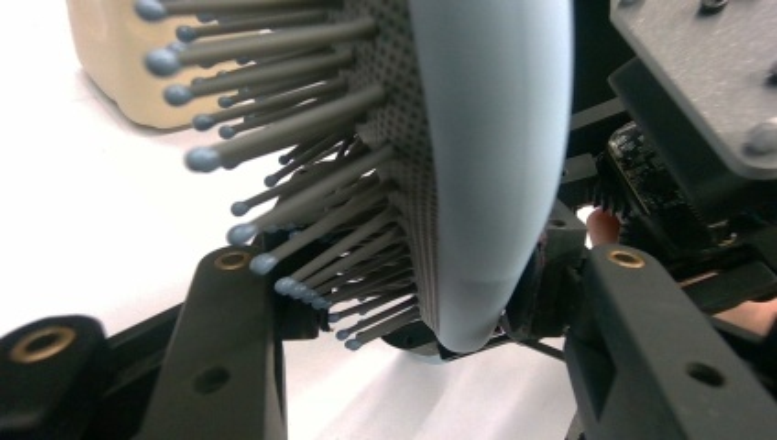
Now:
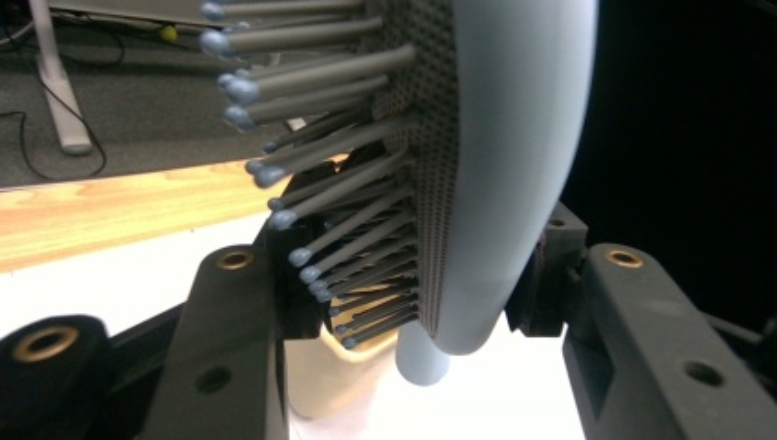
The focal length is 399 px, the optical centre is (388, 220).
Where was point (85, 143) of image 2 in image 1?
out of view
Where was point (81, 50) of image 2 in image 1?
out of view
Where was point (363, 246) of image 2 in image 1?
moved
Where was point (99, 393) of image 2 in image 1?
on the gripper
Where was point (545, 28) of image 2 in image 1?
moved
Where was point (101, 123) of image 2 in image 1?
out of view
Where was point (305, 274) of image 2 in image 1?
moved
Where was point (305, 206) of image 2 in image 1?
moved
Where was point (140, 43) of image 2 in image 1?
out of view
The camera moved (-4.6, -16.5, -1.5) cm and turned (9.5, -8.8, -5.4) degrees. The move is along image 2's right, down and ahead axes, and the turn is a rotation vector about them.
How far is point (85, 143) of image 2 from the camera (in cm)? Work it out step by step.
Same point in image 1: out of view, so can't triangulate
Estimated depth: about 116.6 cm
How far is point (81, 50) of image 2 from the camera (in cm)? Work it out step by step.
Same point in image 1: out of view, so can't triangulate
Estimated depth: about 148.8 cm
